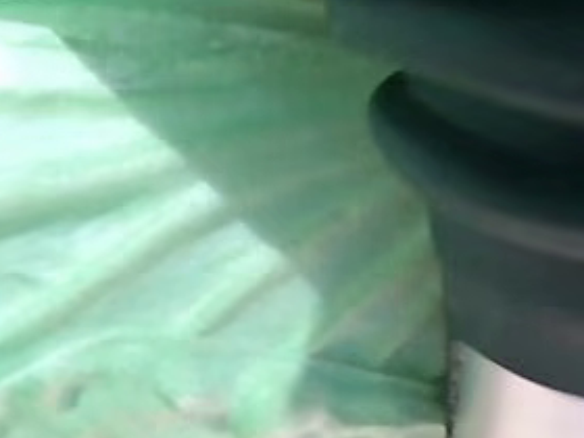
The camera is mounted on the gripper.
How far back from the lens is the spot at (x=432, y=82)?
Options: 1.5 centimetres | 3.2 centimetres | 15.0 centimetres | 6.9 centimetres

6.9 centimetres

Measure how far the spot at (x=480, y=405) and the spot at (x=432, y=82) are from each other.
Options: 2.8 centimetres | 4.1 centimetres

4.1 centimetres

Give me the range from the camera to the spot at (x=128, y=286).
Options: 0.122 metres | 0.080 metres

0.080 metres

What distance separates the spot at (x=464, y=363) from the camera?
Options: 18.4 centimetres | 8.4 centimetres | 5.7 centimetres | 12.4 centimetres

8.4 centimetres

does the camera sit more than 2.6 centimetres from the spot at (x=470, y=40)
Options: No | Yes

Yes

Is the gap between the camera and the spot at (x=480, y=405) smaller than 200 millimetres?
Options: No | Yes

Yes

